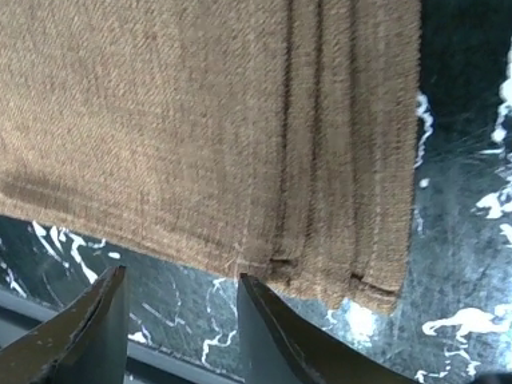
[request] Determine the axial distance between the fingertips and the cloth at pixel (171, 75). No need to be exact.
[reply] 3 centimeters
